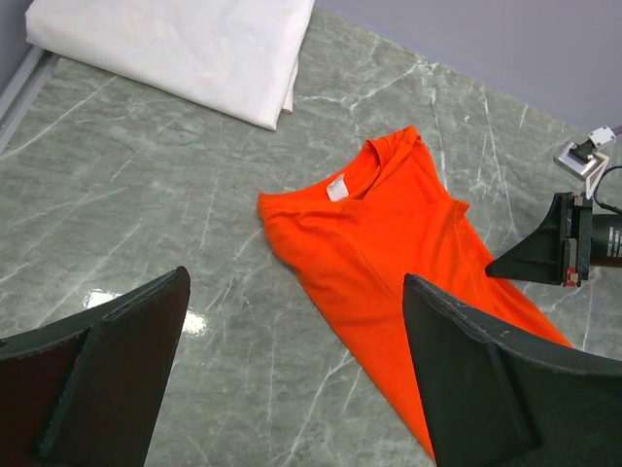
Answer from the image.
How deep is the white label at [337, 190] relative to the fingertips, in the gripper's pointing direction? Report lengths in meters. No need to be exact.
0.24 m.
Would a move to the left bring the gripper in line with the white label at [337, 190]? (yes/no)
No.
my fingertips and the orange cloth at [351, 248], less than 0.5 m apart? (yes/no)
Yes.
